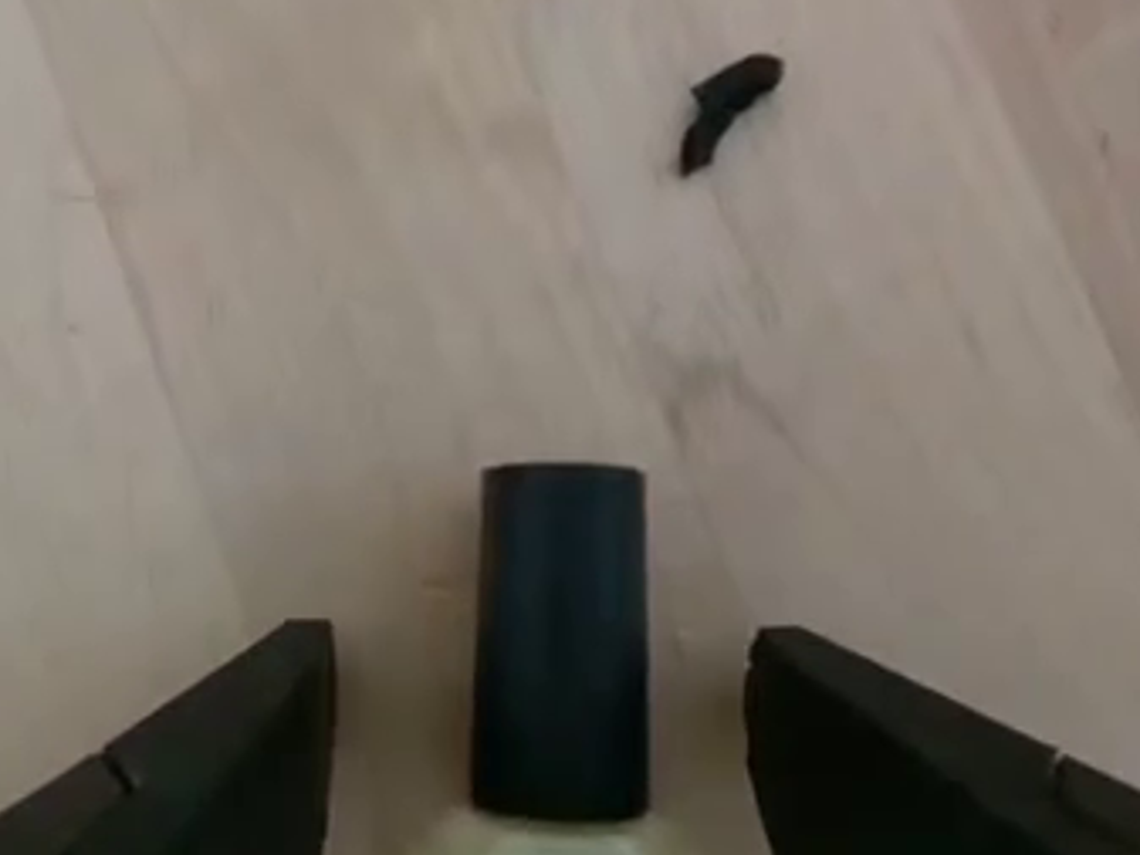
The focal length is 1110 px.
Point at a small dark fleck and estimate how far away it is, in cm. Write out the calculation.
Pixel: (725, 109)
Opposite edges: (682, 147), (761, 56)
Span in pixels = √((761 - 682)² + (147 - 56)²) = 121 px
Actual span ≈ 1.1 cm
Distance from the camera = focal length · actual span / span in pixels = 1110 · 1.1 / 121 = 10.1 cm
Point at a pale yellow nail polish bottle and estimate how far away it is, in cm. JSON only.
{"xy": [529, 819], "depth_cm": 8.8}
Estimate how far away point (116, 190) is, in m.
0.101
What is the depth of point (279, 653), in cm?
9.6
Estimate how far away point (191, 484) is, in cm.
9.9
